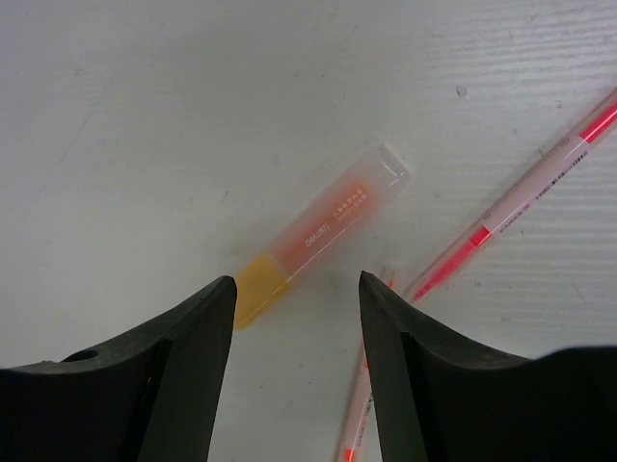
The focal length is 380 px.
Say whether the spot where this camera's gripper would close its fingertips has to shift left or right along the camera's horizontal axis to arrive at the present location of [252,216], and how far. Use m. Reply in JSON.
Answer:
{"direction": "left", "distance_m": 0.026}

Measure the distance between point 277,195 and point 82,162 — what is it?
0.131 metres

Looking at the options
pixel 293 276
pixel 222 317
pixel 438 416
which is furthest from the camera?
pixel 293 276

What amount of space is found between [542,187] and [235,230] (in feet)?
0.491

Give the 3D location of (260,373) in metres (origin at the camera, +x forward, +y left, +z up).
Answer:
(0.219, 0.029, -0.081)

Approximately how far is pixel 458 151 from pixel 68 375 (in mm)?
166

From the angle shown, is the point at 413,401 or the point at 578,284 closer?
the point at 413,401

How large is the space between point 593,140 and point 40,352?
1.164ft

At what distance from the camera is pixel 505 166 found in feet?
0.543

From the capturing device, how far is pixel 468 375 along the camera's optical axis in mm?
48

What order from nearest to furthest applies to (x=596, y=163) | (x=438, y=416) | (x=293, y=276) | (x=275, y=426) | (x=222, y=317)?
1. (x=438, y=416)
2. (x=222, y=317)
3. (x=596, y=163)
4. (x=293, y=276)
5. (x=275, y=426)

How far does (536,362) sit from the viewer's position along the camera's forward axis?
0.124ft

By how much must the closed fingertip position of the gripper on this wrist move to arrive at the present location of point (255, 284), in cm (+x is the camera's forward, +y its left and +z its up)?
(5.3, 2.4, -0.8)

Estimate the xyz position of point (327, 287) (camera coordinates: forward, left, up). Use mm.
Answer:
(199, -9, -28)

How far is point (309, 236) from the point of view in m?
0.191

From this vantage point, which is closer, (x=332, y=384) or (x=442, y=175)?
(x=442, y=175)

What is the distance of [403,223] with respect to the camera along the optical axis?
0.599ft

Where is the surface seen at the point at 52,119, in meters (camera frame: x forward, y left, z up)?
(0.236, 0.162, 0.071)

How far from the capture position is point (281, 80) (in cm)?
18.9

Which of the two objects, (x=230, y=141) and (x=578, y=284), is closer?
(x=578, y=284)

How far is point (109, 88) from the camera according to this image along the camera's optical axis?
220 mm

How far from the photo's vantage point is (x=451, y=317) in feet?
0.599

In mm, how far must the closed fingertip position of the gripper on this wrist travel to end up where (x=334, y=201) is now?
55

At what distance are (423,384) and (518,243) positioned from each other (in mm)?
129

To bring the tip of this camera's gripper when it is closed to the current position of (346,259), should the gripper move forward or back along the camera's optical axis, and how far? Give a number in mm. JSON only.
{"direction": "forward", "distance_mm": 44}

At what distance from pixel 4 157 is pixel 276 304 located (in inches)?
8.36

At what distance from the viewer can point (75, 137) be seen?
23.2cm
